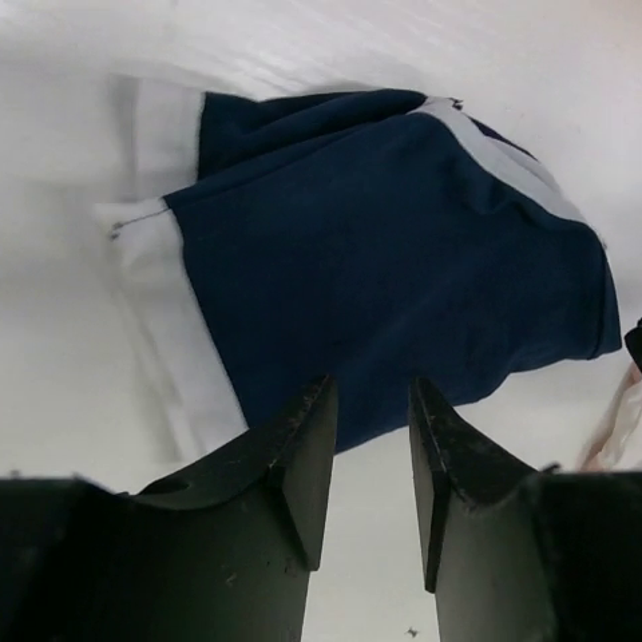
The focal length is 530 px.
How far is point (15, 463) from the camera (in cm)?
17.1
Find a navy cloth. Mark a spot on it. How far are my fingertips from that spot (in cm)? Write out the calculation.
Where the fingertips would meet: pixel (371, 385), depth ≈ 14.9 cm
Navy cloth: pixel (353, 248), depth ≈ 19.6 cm
Ahead = object depth - fingertip depth = 19.6 - 14.9 = 4.7 cm
Right of the fingertips ≈ -0.8 cm
Down from the fingertips ≈ -4.6 cm
Distance = sqrt(ahead^2 + right^2 + down^2) = sqrt(4.7^2 + (-0.8)^2 + (-4.6)^2) = 6.6 cm
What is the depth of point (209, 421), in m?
0.202
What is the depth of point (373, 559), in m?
0.288
